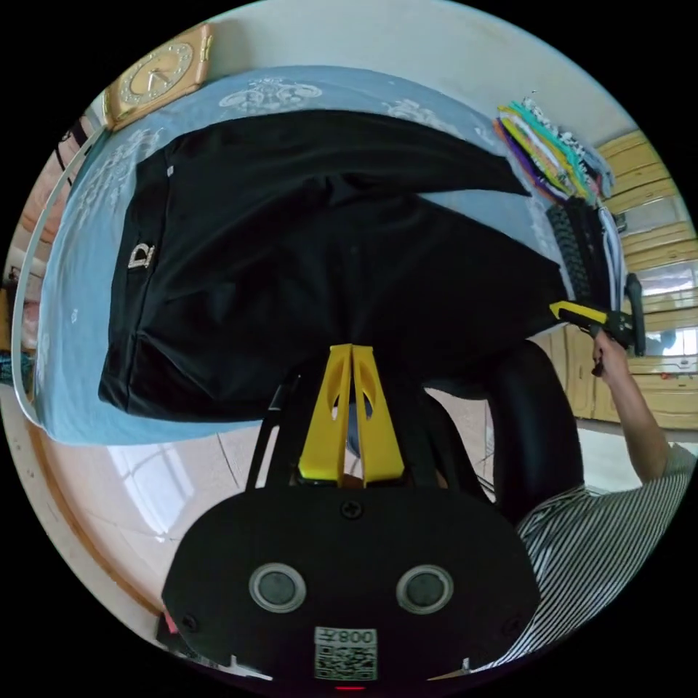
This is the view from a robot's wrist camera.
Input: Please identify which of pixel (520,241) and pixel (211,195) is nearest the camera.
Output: Should be pixel (211,195).
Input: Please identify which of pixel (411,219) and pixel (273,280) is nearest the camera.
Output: Should be pixel (273,280).
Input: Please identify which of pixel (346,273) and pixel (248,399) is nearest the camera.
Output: Should be pixel (248,399).
